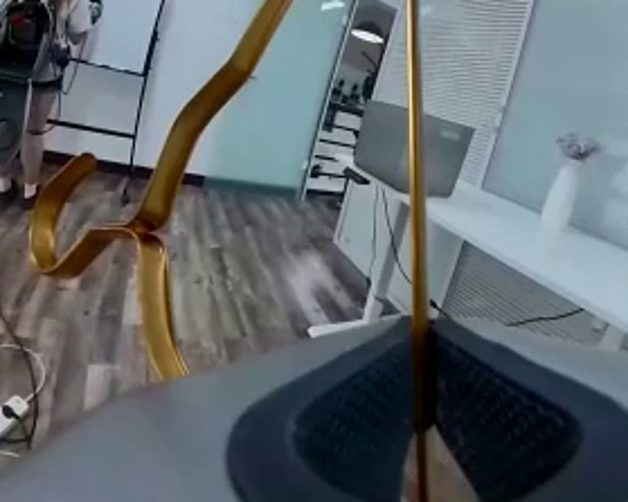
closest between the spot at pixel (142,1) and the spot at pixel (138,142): spot at pixel (142,1)
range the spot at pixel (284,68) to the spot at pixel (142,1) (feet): 4.1
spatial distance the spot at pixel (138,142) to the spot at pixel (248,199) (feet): 3.3
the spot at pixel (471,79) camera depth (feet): 4.5
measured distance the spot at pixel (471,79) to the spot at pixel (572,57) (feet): 1.8
